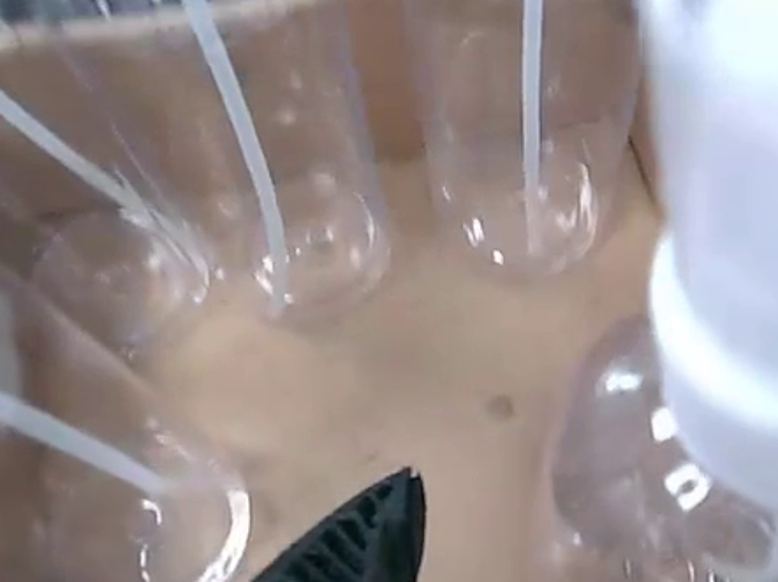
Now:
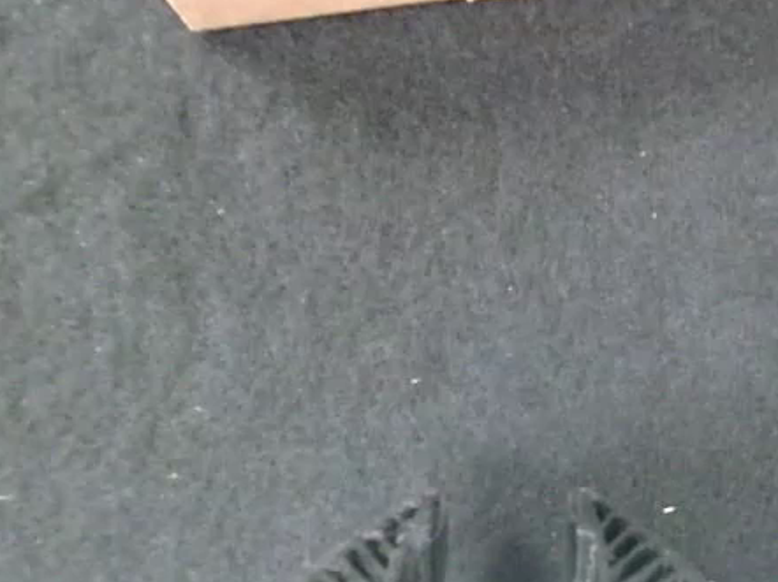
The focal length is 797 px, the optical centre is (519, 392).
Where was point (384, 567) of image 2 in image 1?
on the gripper
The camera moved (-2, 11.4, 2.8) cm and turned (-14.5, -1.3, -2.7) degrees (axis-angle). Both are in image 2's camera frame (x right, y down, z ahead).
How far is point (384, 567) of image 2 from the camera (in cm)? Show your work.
In image 1: it moves with the camera, so can't triangulate
Depth ≈ 10.8 cm
